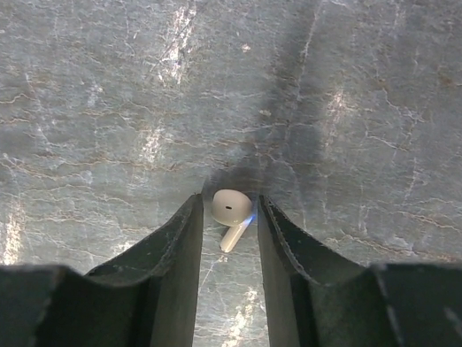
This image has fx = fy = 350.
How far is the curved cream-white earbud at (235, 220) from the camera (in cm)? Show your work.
Real size ≈ 1.5 cm
Opposite edges: (216, 220), (250, 220)
Size in the image = 250 − 216 = 34 px
Distance = focal length × real size / size in the image = 350 × 1.5 / 34 = 15.4 cm
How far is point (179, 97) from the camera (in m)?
0.143
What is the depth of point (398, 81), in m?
0.130
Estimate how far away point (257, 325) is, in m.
0.174
